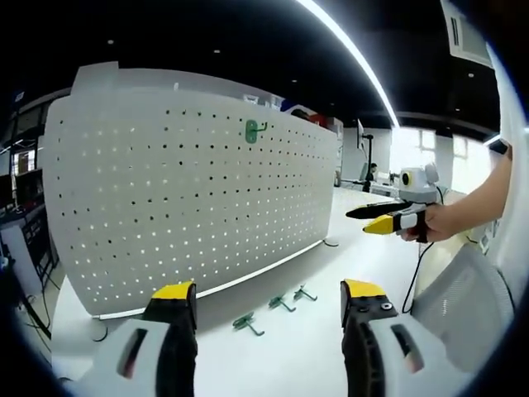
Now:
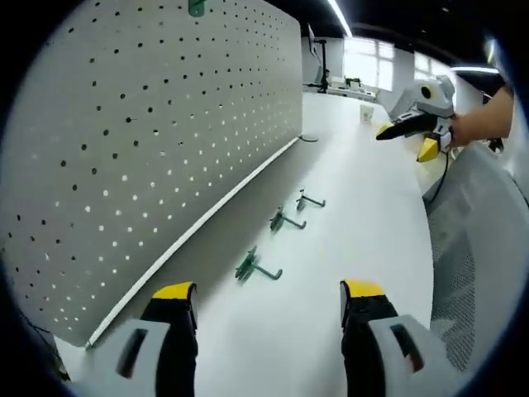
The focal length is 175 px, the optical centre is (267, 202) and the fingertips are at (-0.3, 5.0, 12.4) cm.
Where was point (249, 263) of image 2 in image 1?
[245, 320]
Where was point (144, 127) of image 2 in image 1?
[190, 205]
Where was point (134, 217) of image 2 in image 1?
[166, 256]
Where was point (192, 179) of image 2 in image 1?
[214, 249]
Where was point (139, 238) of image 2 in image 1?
[164, 271]
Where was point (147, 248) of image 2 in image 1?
[167, 280]
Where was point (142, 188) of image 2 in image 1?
[178, 242]
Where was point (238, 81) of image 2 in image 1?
[274, 184]
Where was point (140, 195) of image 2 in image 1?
[175, 246]
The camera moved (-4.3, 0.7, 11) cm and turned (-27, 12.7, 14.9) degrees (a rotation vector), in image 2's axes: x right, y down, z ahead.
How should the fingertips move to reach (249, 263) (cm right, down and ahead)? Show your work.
Match in image 1: (245, 320)
Lens distortion: too large to triangulate
Estimated depth ≈ 19.3 cm
Right of the camera ≈ -2.0 cm
Down from the camera ≈ 7.0 cm
From the fingertips = (right, down, depth) - fingertips = (-2.0, 7.0, 19.3) - (-0.3, 5.0, 12.4) = (-1.7, 2.0, 6.9) cm
Would the fingertips close on that exact spot? no
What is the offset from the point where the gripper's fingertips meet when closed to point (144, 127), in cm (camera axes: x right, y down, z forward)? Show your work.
Match in image 1: (190, 205)
Lens distortion: too large to triangulate
Estimated depth ≈ 13.2 cm
Right of the camera ≈ -12.4 cm
Down from the camera ≈ -7.5 cm
From the fingertips = (right, down, depth) - fingertips = (-12.4, -7.5, 13.2) - (-0.3, 5.0, 12.4) = (-12.1, -12.5, 0.8) cm
Would the fingertips close on that exact spot? no
